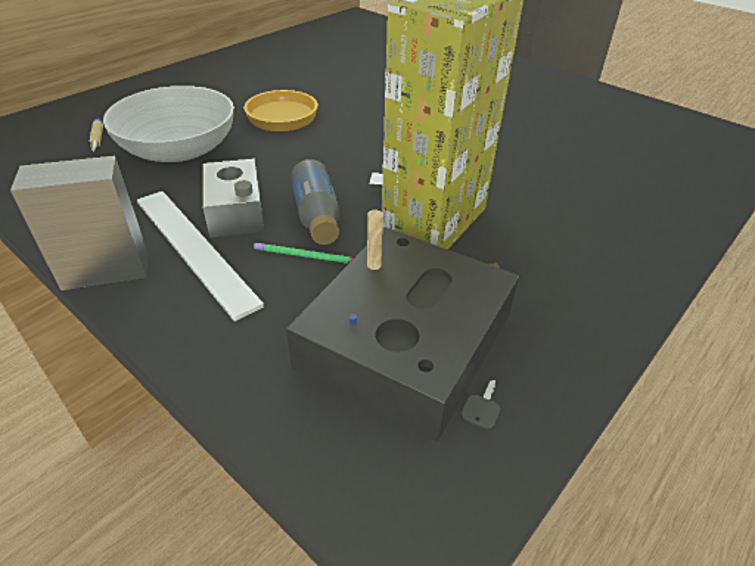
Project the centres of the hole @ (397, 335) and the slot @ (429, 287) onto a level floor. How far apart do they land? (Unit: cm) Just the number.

6.5

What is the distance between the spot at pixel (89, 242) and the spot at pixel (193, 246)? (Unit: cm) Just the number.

10.6

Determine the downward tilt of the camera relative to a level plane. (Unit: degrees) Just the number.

43

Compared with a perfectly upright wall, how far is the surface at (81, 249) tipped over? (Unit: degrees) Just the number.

0

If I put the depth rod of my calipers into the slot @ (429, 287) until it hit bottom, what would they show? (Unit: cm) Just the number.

0.6

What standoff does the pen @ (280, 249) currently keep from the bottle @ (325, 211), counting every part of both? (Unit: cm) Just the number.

1.0

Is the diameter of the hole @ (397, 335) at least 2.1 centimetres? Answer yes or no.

Yes.

